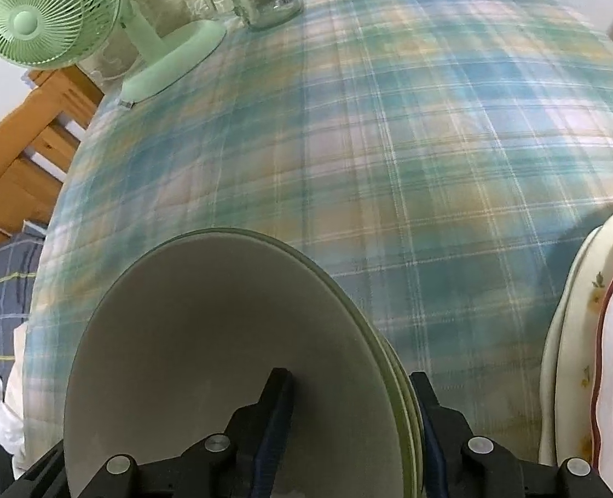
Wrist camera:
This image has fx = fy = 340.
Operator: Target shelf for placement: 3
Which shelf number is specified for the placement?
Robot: The specified shelf number is 3.
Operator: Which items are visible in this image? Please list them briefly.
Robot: Plates, fan, glass jar, cloth, wooden furniture, gripper
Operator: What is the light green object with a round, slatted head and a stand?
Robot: It is a small electric fan.
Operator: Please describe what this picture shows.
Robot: The picture shows a table seen from a gripper's camera, with a stack of round, plate-like items held at the gripper and other household items around the edges.
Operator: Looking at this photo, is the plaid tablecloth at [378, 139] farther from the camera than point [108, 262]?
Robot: No
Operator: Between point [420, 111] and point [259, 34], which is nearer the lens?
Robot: point [420, 111]
